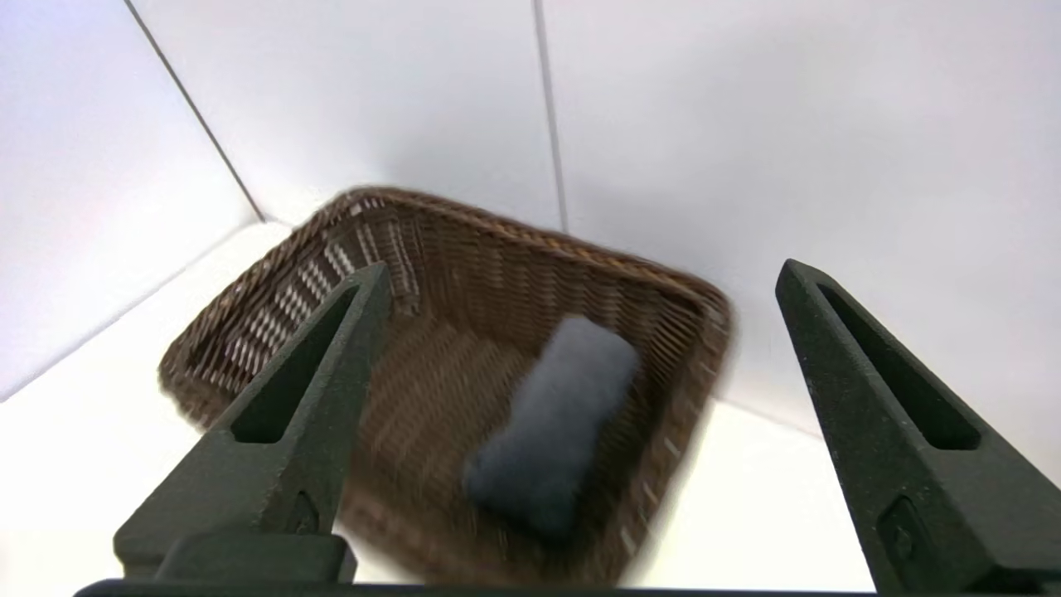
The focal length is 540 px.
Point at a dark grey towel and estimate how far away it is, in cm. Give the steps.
Pixel: (525, 471)
Edges: (509, 517), (600, 327)
Apparent size = √((600 - 509)² + (517 - 327)²) = 211 px
Physical size ≈ 12.1 cm
Distance = focal length × physical size / apparent size = 540 × 12.1 / 211 = 31.0 cm
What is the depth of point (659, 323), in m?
0.33
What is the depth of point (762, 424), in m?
0.36
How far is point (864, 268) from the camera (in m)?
0.25
